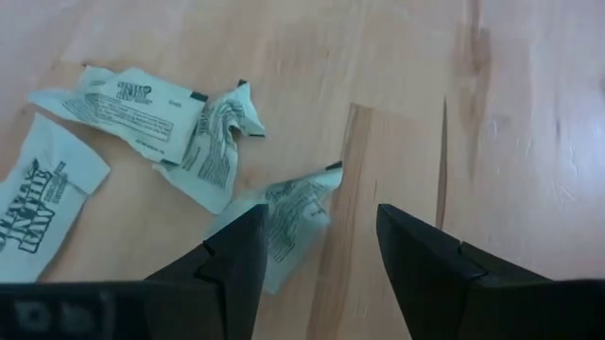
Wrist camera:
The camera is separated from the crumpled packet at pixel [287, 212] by 4.4 in.
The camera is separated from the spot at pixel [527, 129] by 5.6 in.
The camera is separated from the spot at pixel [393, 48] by 6.0 in.
